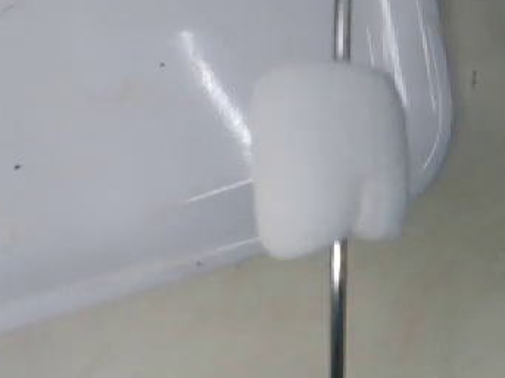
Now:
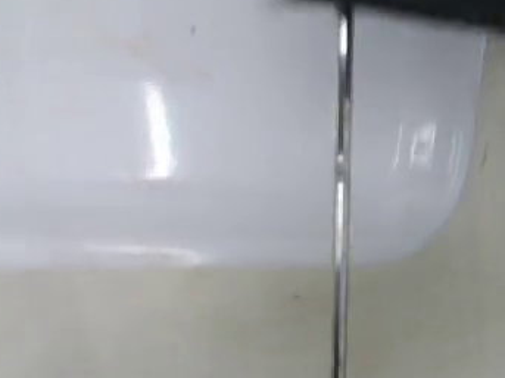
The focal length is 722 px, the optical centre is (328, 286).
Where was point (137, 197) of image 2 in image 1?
[156, 224]
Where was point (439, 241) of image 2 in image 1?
[447, 174]
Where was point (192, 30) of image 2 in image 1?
[157, 72]
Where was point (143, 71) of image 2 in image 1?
[128, 121]
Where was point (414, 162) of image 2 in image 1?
[397, 112]
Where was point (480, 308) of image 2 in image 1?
out of view
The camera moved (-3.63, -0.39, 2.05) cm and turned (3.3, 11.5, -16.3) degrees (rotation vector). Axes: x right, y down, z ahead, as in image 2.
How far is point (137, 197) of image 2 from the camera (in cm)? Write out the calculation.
In image 1: (156, 224)
Lens distortion: small
Without the rotation = (156, 224) rotated by (-3.3, -11.5, 16.3) degrees = (17, 192)
Parallax in x = 17 − 137 = -120 px
Pixels from centre = 17 − 328 = -311 px
Depth = (focal length × move right − pixels from centre × move ahead) ÷ parallax = (722 × (-3.63) − (-311) × 2.05) ÷ (-120) = (-2620.86 − (-637.55)) ÷ (-120) = -1983.31 ÷ (-120) = 16.5 cm
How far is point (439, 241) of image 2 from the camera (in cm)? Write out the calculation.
In image 1: (447, 174)
Lens distortion: small
Without the rotation = (447, 174) rotated by (-3.3, -11.5, 16.3) degrees = (323, 234)
Parallax in x = 323 − 439 = -116 px
Pixels from centre = 323 − 328 = -5 px
Depth = (focal length × move right − pixels from centre × move ahead) ÷ parallax = (722 × (-3.63) − (-5) × 2.05) ÷ (-116) = (-2620.86 − (-10.25)) ÷ (-116) = -2610.61 ÷ (-116) = 22.5 cm
